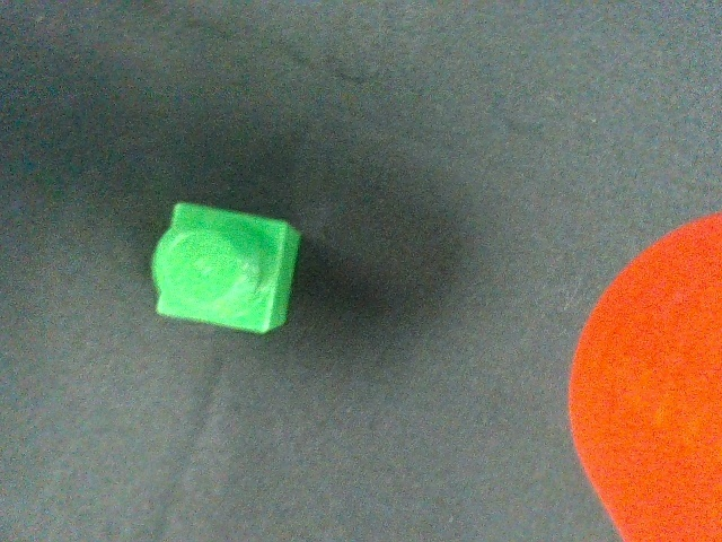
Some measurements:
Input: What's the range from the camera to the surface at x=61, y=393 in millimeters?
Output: 226
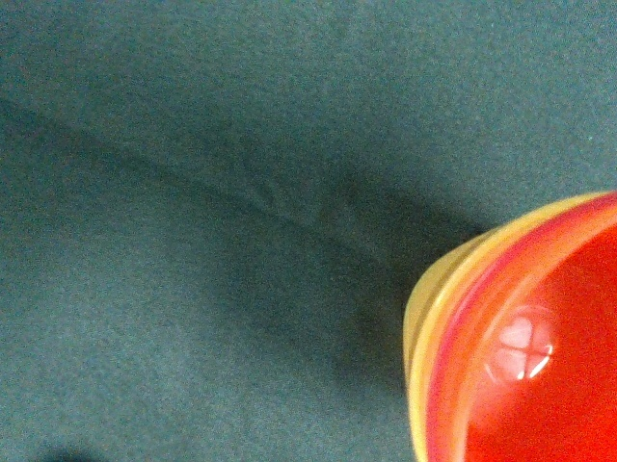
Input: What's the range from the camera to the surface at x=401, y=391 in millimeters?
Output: 190
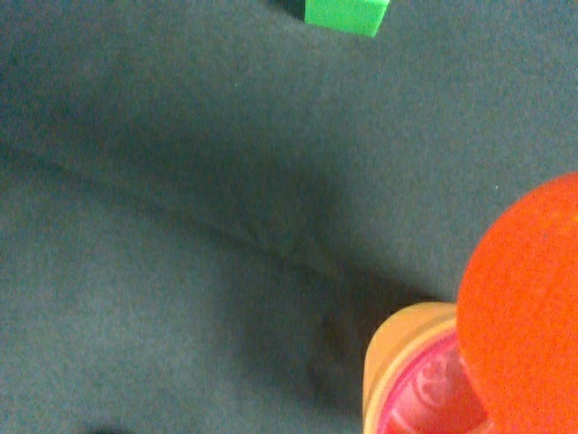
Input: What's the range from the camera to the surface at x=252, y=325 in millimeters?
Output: 237
